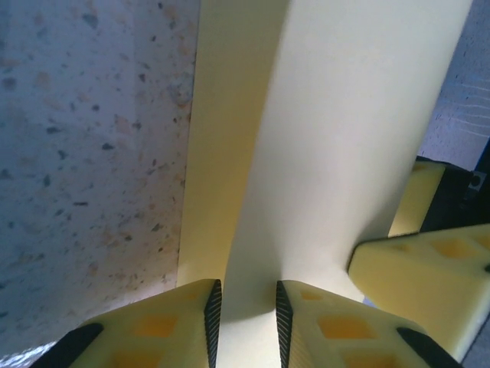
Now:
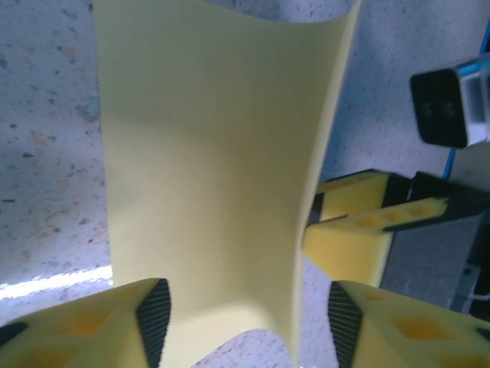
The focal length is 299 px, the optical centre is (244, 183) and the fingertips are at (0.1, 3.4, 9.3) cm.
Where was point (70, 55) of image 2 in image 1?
[171, 16]
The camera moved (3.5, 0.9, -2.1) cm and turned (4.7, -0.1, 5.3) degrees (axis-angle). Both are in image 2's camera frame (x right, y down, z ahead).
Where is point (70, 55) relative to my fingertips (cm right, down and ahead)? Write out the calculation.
In image 1: (171, 16)
Lens distortion: small
Corrected for the turn = (171, 16) rotated by (-4.7, 0.1, -5.3) degrees = (161, 54)
Parallax in x = 161 − 70 = 91 px
Pixels from centre = 161 − 244 = -83 px
Depth = (focal length × move right − pixels from centre × move ahead) / parallax = (299 × 3.5 − (-83) × (-2.1)) / 91 = (1046.5 − 174.3) / 91 = 872.2 / 91 = 9.6 cm
Right of the camera = (x − centre x) × depth / focal length = (70 − 244) × 9.6 / 299 = -5.6 cm
Down from the camera = (y − centre y) × depth / focal length = (55 − 183) × 9.6 / 299 = -4.1 cm
From the fingertips = (right, down, depth) − fingertips = (-5.6, -4.1, 9.6) − (0.1, 3.4, 9.3) = (-5.7, -7.5, 0.3) cm
Between the fingers? no
